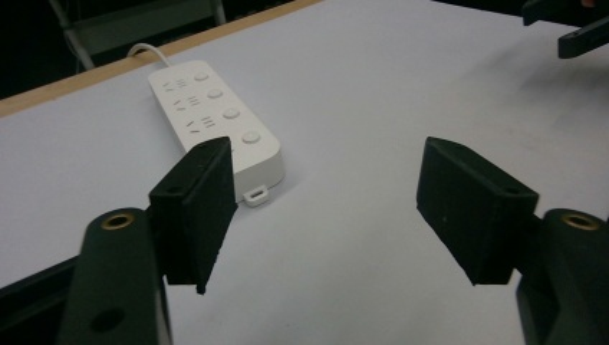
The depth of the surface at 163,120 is 336 millimetres.
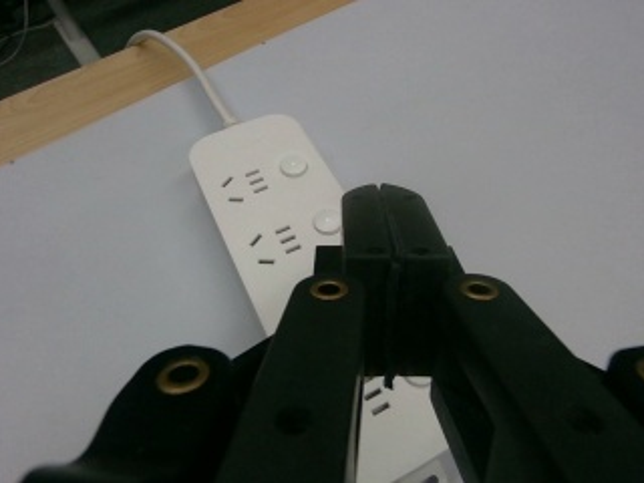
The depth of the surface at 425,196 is 272 millimetres.
